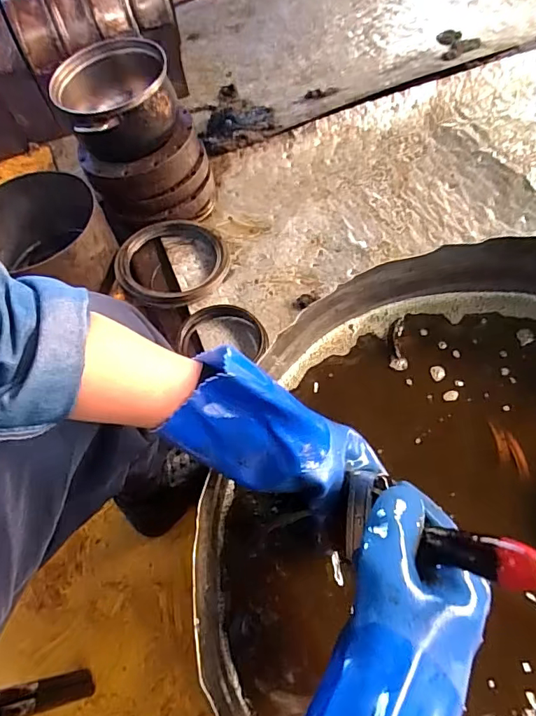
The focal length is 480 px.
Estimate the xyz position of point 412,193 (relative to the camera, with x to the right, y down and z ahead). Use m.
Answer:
(0.326, -0.372, 1.078)

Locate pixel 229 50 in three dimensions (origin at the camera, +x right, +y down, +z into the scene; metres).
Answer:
(-0.116, -0.919, 1.426)

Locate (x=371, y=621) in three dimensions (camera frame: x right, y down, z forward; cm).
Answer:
(6.2, 15.6, 28.3)

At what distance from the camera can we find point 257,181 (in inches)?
42.29

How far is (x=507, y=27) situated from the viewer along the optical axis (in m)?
1.446

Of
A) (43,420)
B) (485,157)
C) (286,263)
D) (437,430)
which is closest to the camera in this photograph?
(43,420)

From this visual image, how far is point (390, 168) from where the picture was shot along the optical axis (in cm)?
111.0

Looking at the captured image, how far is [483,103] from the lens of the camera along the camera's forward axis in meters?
1.216

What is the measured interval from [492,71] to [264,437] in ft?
4.434

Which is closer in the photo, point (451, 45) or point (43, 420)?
point (43, 420)

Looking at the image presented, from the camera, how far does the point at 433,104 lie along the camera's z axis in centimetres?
119.9

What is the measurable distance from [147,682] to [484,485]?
0.521m

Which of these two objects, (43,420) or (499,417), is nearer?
(43,420)

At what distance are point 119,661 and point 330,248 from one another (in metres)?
0.796

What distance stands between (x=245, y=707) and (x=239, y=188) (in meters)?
0.952

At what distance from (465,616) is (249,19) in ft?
5.692

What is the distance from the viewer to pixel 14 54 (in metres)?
1.094

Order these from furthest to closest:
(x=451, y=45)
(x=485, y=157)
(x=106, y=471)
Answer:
(x=451, y=45)
(x=485, y=157)
(x=106, y=471)

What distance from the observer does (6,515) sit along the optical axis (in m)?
0.394

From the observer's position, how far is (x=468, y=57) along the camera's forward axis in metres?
1.376

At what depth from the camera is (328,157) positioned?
1110 mm

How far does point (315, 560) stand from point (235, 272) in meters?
0.628

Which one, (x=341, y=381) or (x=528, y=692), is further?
(x=341, y=381)
